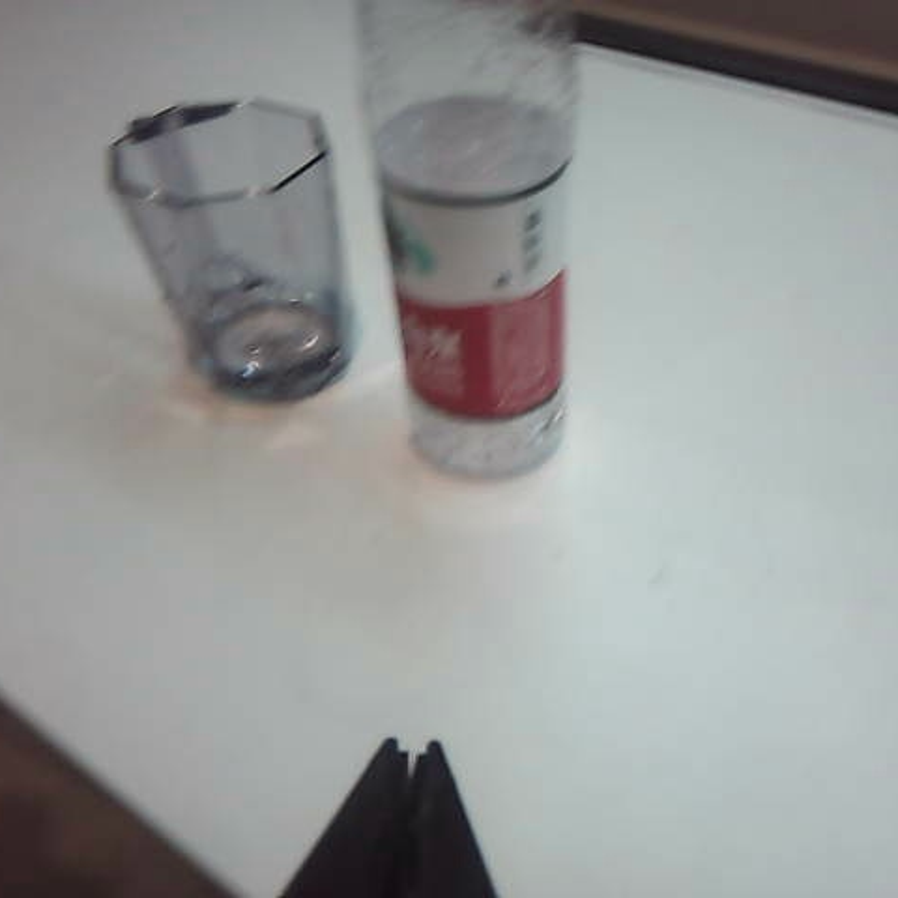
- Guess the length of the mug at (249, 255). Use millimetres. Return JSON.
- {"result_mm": 116}
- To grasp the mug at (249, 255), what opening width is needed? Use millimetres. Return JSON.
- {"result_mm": 70}
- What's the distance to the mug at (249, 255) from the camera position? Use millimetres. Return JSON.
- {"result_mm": 306}
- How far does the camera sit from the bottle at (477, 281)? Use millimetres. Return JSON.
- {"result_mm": 257}
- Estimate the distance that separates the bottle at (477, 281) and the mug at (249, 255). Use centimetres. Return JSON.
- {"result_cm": 9.8}
